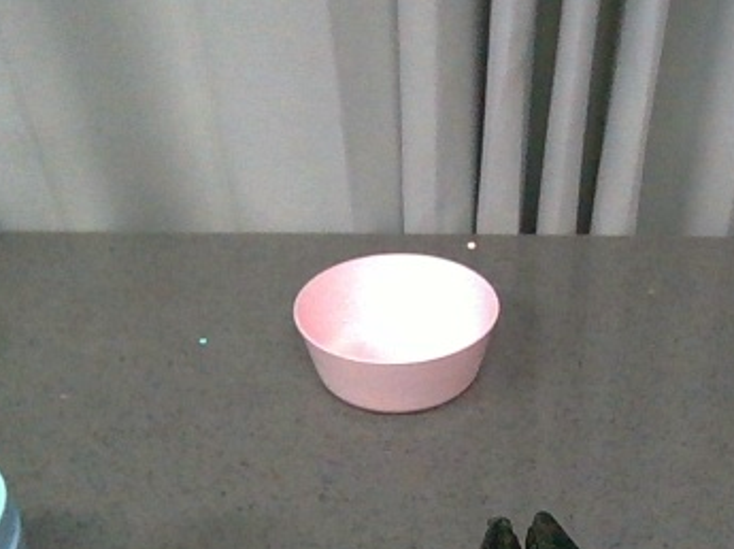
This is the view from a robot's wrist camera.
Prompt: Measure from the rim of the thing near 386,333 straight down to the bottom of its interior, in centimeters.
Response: 4.4

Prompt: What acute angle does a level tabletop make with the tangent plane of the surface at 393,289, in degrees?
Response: 60

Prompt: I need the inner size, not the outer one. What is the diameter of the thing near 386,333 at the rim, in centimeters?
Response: 11.6

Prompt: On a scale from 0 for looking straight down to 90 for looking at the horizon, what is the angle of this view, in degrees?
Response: 61

